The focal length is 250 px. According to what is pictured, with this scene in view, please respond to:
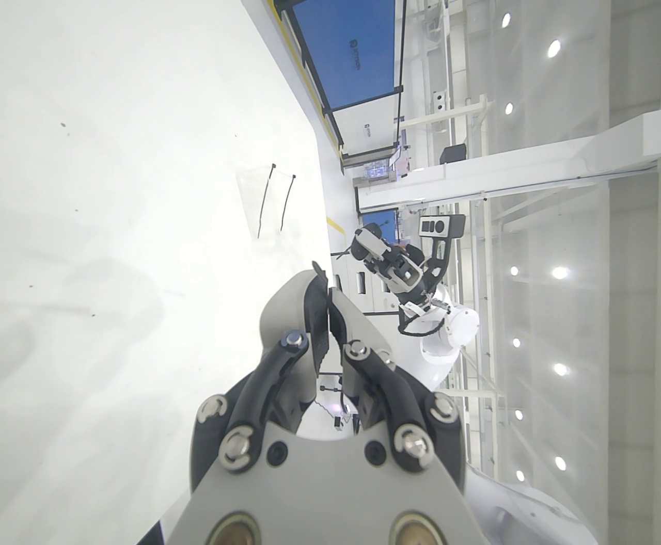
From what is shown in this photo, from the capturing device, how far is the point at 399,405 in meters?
0.067

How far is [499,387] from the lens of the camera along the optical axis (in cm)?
432.7

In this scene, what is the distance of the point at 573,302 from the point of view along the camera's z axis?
2.865m

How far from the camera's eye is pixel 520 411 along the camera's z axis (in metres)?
3.927

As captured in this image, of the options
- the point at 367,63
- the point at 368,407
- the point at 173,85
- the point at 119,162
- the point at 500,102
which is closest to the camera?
the point at 368,407

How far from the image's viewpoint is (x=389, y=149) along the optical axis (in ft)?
11.552

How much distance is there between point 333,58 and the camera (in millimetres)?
2035

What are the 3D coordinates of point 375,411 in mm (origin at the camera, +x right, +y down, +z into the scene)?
(16, 42, 78)

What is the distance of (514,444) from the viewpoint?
4.095 meters

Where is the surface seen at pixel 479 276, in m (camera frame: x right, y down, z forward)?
(2.887, -0.225, 4.390)

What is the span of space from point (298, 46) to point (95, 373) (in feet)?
9.219

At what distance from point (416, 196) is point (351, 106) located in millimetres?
1580

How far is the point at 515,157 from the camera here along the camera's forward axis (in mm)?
2932

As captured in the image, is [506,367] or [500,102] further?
[506,367]

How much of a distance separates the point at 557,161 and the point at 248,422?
4087 mm

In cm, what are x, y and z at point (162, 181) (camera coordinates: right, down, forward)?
(-14.1, -9.1, 19.7)

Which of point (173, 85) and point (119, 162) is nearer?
point (119, 162)

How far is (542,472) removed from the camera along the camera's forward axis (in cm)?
347.7

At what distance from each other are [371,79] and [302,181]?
2.566 metres

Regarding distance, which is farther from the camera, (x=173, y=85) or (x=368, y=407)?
(x=173, y=85)

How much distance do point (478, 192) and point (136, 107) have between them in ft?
12.893

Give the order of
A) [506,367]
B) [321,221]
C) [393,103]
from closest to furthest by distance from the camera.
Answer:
[321,221]
[393,103]
[506,367]

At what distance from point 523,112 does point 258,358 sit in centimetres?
475.9
